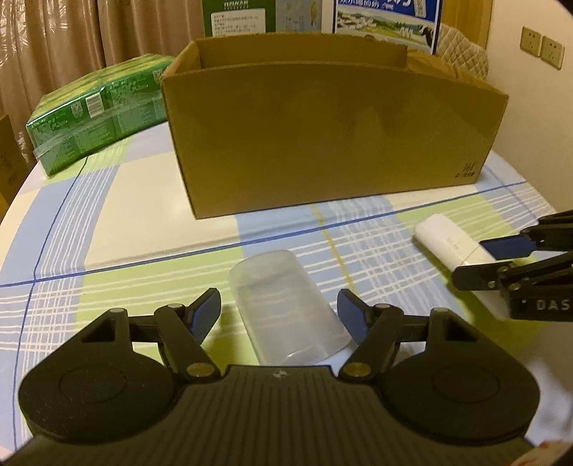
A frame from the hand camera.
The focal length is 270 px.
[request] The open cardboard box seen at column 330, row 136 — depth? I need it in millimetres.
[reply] Looks like 191 millimetres.
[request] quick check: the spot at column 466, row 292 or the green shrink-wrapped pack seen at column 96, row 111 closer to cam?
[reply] The spot at column 466, row 292 is nearer the lens.
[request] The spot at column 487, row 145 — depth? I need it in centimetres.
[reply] Around 23 centimetres.
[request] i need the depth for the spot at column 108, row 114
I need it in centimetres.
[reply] Close to 30 centimetres.
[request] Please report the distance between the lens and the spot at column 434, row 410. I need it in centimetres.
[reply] Roughly 4 centimetres from the viewpoint.
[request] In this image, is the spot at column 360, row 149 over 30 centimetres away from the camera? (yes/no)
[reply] no
